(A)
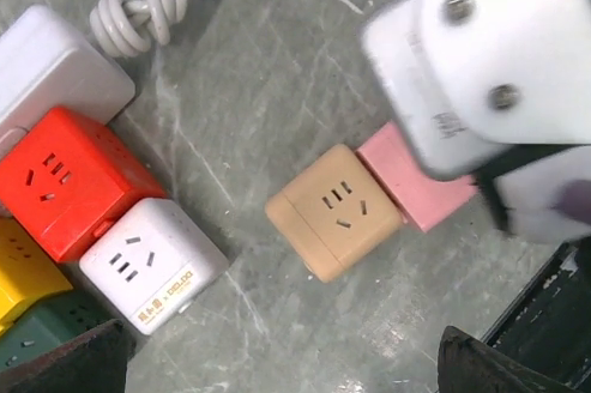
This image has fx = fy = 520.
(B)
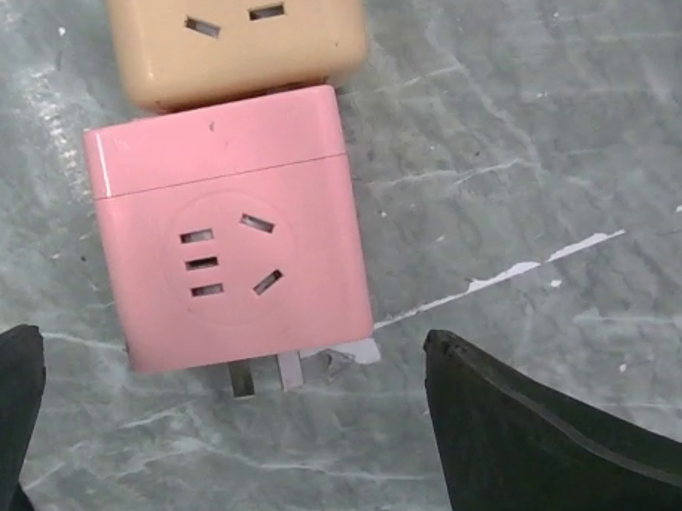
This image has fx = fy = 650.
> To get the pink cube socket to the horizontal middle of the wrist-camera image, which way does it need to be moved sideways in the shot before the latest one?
Left
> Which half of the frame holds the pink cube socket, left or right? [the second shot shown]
Left
